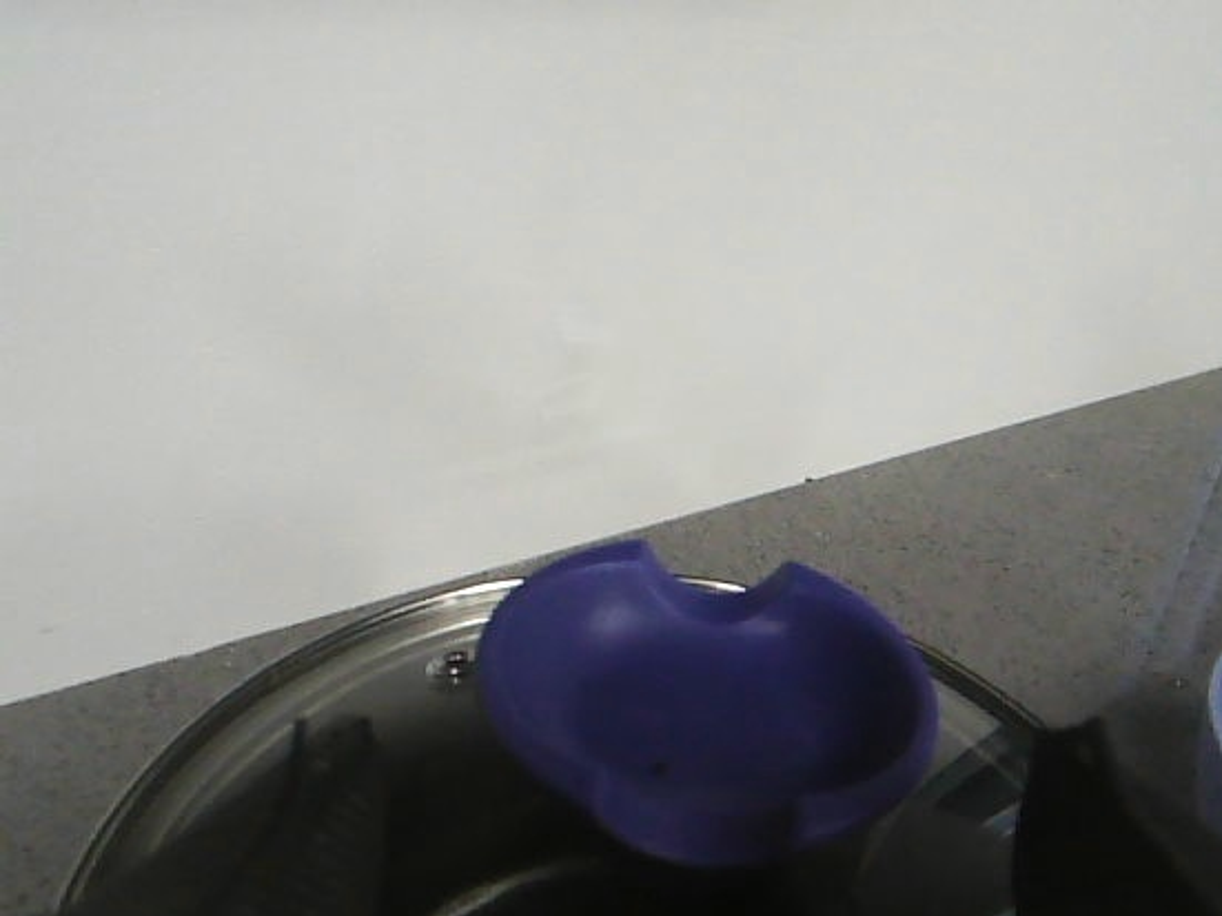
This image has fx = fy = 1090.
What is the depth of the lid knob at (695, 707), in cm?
14.0
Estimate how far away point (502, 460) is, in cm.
44.6
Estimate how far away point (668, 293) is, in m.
0.448
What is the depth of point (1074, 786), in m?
0.094
